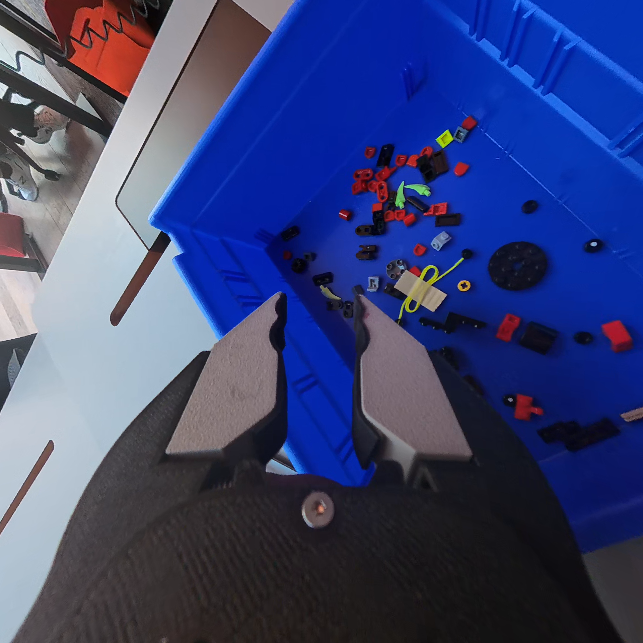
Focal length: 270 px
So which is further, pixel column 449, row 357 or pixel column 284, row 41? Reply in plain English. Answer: Pixel column 449, row 357 sits farther back.
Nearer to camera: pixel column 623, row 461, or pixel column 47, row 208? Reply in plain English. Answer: Pixel column 623, row 461 is closest.
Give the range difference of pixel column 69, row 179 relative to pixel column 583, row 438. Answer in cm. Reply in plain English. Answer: Looks like 151.3 centimetres.
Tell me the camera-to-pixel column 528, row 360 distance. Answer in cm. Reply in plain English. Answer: Roughly 17.9 centimetres.
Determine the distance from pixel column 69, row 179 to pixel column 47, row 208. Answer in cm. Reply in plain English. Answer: Close to 31.0 centimetres.
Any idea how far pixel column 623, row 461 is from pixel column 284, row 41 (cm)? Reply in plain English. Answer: I get 28.4 centimetres.
